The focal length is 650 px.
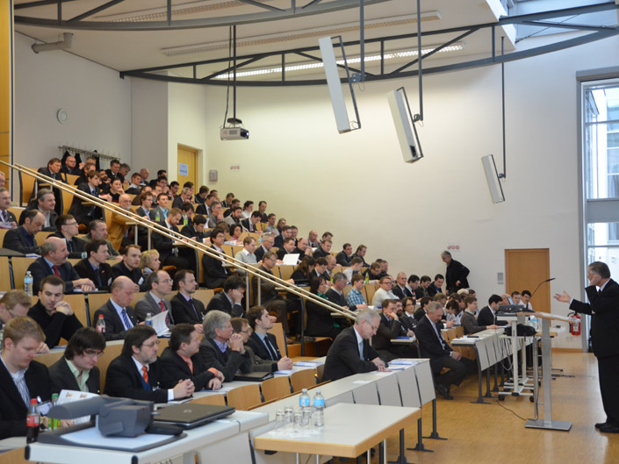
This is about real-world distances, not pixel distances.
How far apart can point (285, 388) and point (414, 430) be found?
1.96 m

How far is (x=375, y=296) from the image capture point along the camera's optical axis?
10.1 meters

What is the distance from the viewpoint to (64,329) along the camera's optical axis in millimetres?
4612

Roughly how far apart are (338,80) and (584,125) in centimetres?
860

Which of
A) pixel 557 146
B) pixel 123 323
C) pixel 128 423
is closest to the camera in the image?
pixel 128 423

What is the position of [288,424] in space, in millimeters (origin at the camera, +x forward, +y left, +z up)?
(3387, 110, -1006)

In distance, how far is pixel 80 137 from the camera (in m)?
12.7

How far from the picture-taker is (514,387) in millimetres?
7959

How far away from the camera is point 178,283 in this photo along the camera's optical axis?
245 inches

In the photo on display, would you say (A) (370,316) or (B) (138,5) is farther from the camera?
(B) (138,5)

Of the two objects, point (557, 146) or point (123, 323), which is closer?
point (123, 323)

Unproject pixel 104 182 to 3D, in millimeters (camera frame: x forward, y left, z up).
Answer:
(10795, 3411, 820)

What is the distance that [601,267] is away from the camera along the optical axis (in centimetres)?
621

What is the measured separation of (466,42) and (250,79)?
5.11 m

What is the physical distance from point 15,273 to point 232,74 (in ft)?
32.5

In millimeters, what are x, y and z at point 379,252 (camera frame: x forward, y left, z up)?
(14228, -1543, -444)

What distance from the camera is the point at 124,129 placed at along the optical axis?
46.2ft

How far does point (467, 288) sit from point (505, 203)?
1923 mm

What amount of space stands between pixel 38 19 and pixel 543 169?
9.79 metres

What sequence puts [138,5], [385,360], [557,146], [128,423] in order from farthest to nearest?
[557,146]
[138,5]
[385,360]
[128,423]

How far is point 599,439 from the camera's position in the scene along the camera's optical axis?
5.83 metres

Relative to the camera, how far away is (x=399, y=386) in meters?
5.31

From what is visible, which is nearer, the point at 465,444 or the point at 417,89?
the point at 465,444
